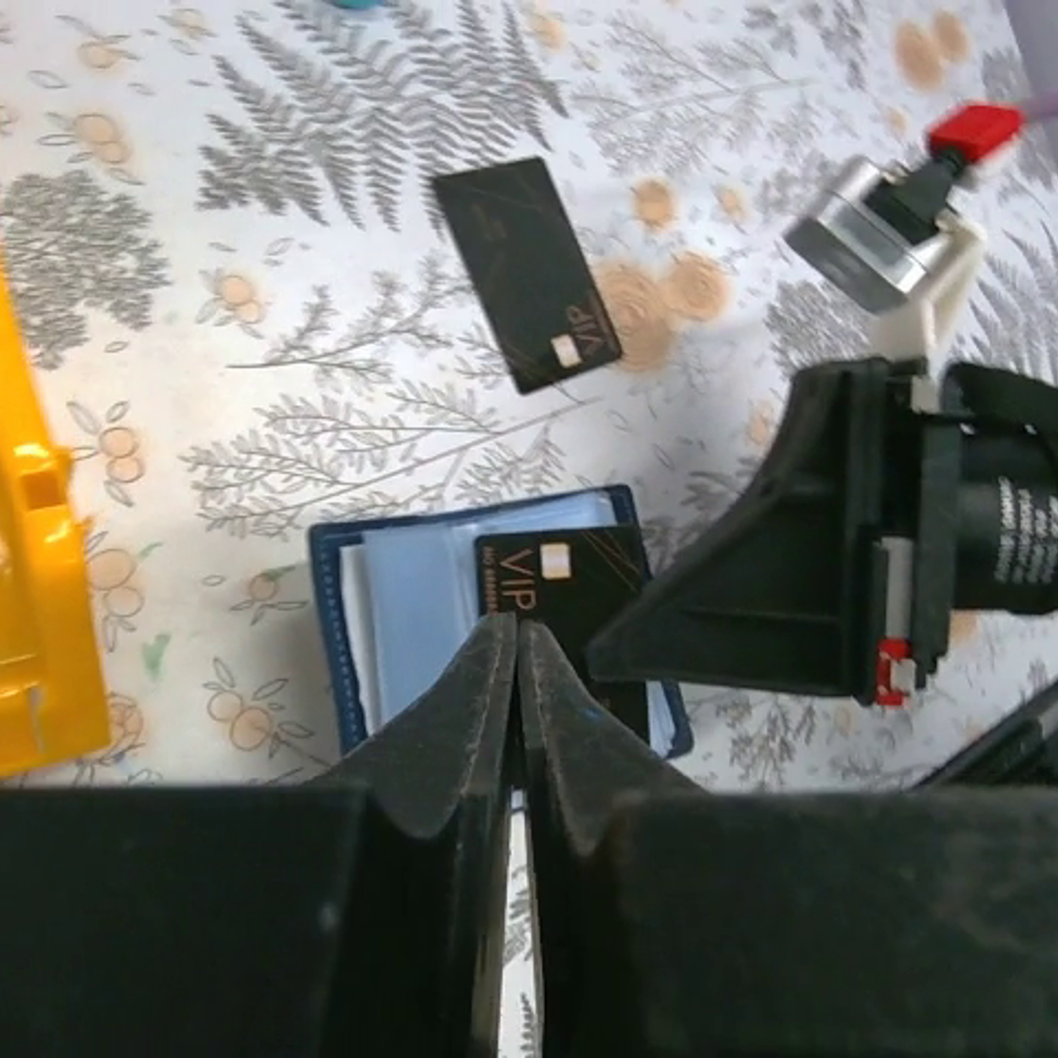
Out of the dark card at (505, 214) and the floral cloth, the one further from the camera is the dark card.
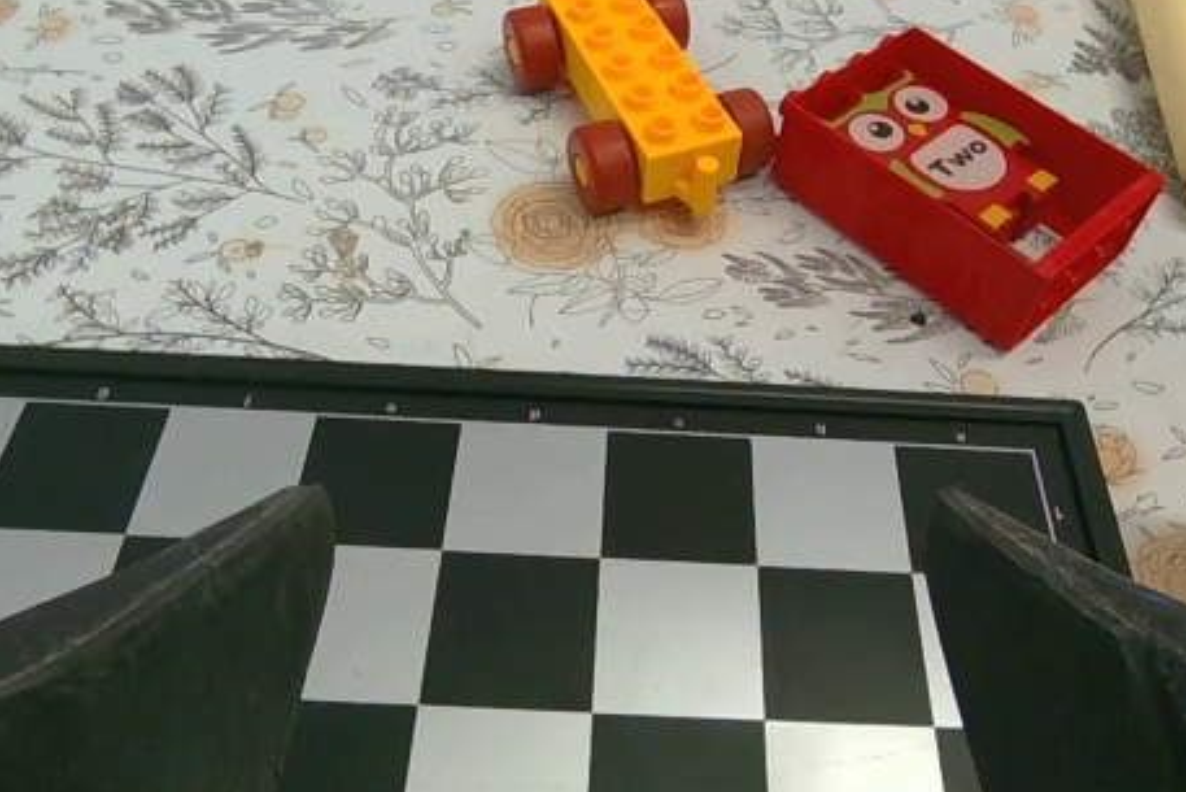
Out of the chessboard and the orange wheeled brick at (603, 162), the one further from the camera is the orange wheeled brick.
